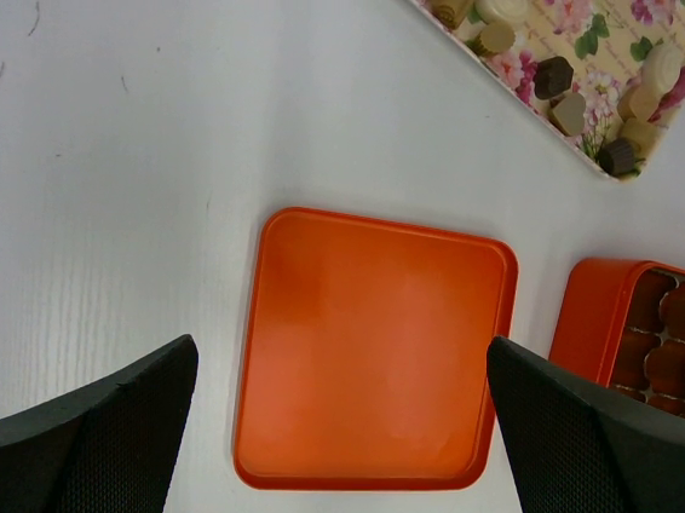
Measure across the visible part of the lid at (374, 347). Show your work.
Actual size ≈ 18.7 cm
Opposite edges: (354, 489), (393, 224)
Size in pixels = √((393 − 354)² + (489 − 224)²) = 268 px
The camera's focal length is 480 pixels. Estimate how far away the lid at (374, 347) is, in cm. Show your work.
Depth = focal length × actual size ÷ size in pixels = 480 × 18.7 ÷ 268 = 33.5 cm
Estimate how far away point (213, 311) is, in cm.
29.7
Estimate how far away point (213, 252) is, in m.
0.294
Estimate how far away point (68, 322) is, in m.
0.275
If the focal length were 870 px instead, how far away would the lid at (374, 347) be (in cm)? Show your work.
Depth = focal length × actual size ÷ size in pixels = 870 × 18.7 ÷ 268 = 60.7 cm
